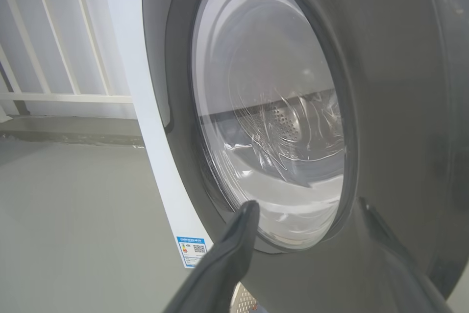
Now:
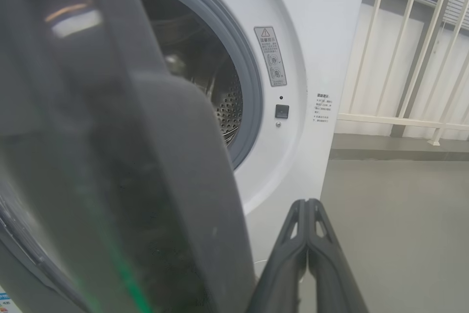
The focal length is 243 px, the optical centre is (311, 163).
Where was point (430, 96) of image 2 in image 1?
out of view
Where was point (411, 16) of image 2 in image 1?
out of view
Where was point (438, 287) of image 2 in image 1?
out of view
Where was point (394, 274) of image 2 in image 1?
out of view
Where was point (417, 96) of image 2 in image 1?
out of view
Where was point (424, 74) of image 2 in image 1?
out of view
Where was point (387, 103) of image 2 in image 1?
out of view
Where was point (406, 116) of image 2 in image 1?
out of view
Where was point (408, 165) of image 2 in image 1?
out of view
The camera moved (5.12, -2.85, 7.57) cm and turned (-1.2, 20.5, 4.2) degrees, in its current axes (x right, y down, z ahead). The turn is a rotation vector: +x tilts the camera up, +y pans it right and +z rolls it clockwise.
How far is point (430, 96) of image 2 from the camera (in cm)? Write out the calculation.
Same point in image 1: out of view, so can't triangulate
Depth by eye ≈ 140.6 cm
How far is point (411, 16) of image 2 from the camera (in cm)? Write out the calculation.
Same point in image 1: out of view, so can't triangulate
Depth by eye ≈ 120.3 cm
